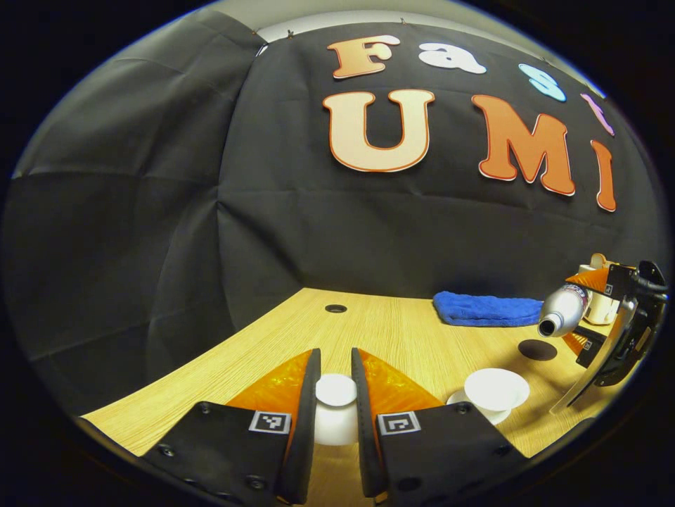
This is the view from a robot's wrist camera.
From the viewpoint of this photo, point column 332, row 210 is 64.0 centimetres away.
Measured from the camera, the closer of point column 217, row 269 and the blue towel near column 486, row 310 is the blue towel near column 486, row 310.
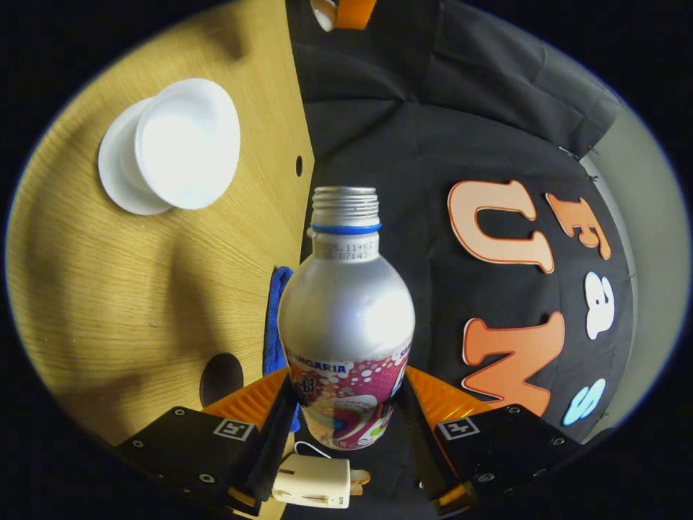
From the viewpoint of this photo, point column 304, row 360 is 8.5 centimetres away.
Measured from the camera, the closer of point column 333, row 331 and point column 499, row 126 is point column 333, row 331.
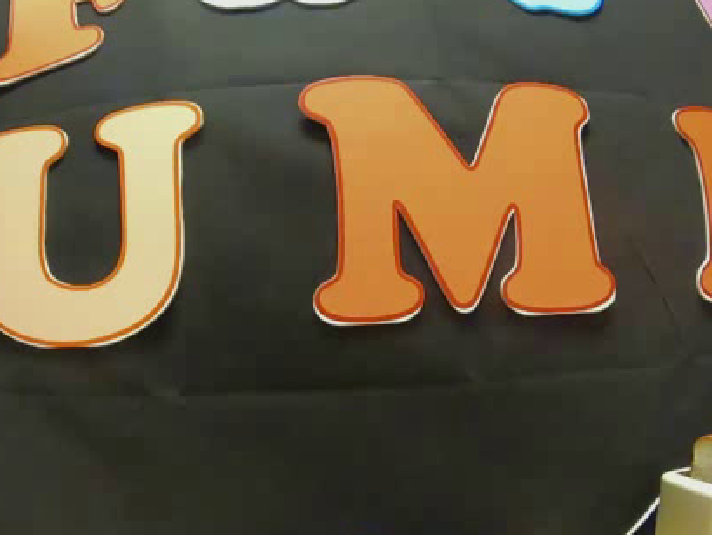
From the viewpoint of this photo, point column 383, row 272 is 62.3 centimetres away.
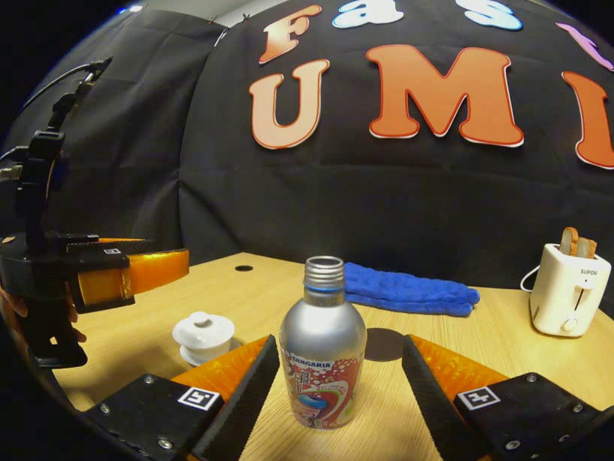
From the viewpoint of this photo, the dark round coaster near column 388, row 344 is 30.8 centimetres away.
